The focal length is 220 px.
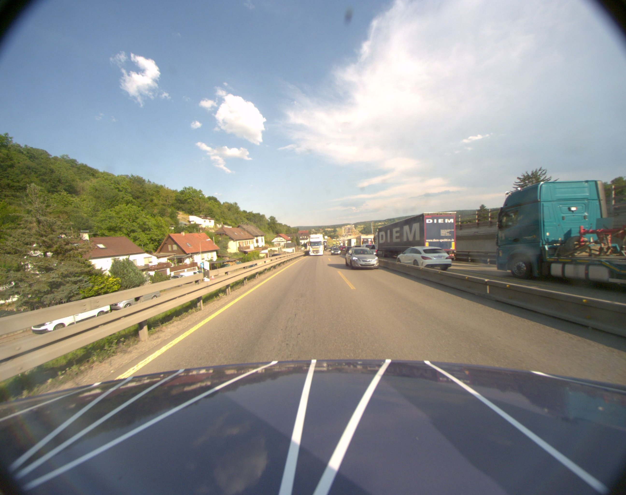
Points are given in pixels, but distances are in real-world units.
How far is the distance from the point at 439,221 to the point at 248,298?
16098 millimetres

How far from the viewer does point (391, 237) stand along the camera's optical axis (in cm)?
2533

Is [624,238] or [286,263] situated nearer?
[624,238]

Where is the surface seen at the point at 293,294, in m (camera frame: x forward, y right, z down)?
(7.79, -0.74, 1.57)

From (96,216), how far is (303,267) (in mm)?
62392

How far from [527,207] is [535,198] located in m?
0.45

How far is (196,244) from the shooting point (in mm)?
51065

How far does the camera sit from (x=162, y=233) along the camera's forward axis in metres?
52.3

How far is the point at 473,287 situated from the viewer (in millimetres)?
6574

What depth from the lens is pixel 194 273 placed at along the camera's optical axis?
41.2 m

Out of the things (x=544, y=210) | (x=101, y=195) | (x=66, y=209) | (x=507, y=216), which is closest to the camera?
(x=544, y=210)

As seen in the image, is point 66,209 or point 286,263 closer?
point 286,263

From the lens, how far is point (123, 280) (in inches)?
1047

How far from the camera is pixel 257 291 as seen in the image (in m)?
8.52

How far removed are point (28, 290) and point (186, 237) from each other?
3274 cm

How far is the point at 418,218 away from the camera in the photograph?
737 inches

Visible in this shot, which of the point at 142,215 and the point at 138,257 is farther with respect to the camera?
the point at 142,215

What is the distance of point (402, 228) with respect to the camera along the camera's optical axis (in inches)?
871

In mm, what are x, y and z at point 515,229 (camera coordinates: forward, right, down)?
(9333, 8536, -886)

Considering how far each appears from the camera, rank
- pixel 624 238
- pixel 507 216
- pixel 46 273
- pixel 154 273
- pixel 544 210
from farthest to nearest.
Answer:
pixel 154 273 → pixel 46 273 → pixel 507 216 → pixel 544 210 → pixel 624 238

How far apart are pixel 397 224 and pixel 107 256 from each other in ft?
134

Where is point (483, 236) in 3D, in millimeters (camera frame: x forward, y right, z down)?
(22417, 17231, -1350)

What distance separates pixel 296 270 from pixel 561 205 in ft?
43.6
